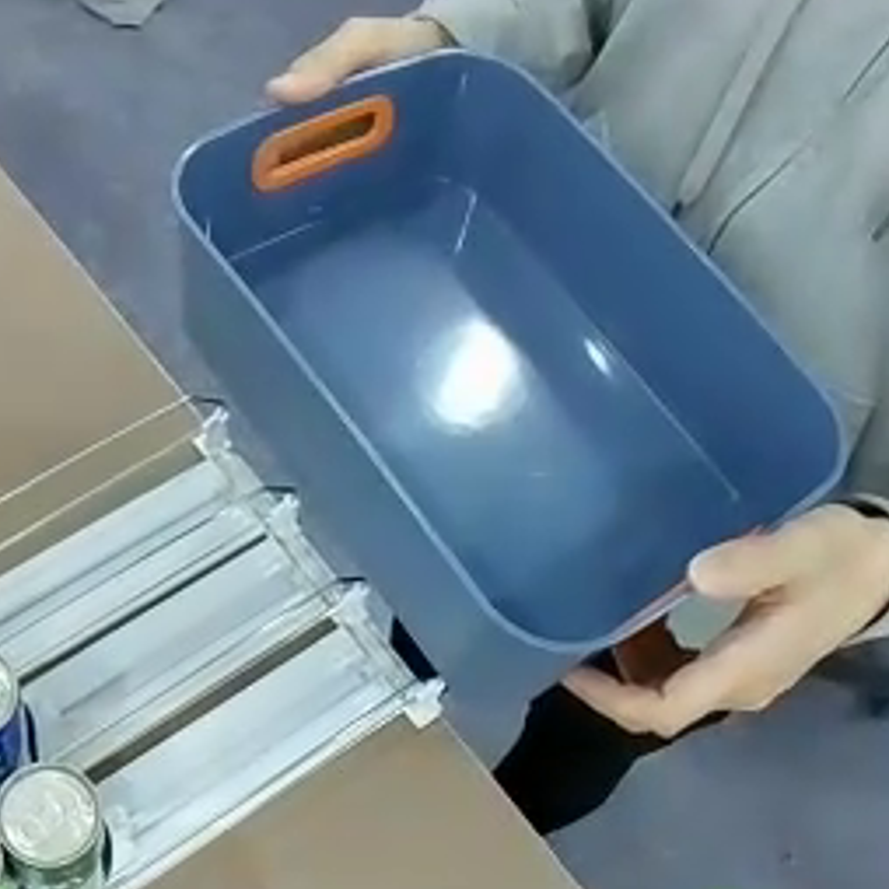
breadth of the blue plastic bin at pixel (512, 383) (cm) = 29
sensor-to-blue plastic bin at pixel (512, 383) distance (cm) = 61
